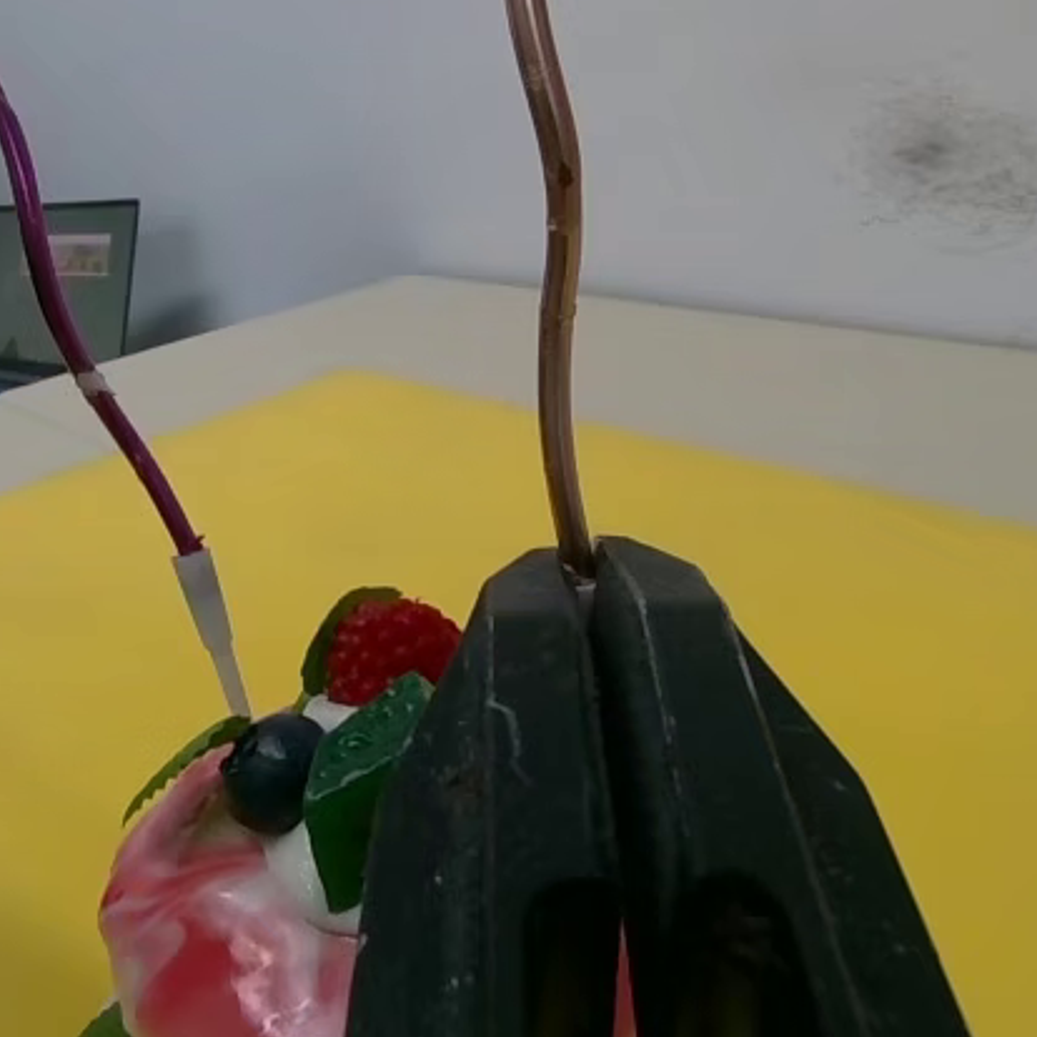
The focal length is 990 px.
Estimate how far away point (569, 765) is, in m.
0.063
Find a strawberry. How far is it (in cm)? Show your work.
Location: (389, 637)
Edge pixels: (324, 662), (451, 622)
Span in pixels = √((451 − 324)² + (662 − 622)²) = 133 px
True span ≈ 1.8 cm
Depth = focal length × true span / span in pixels = 990 × 1.8 / 133 = 13.4 cm
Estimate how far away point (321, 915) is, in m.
0.116
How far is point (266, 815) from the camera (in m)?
0.123
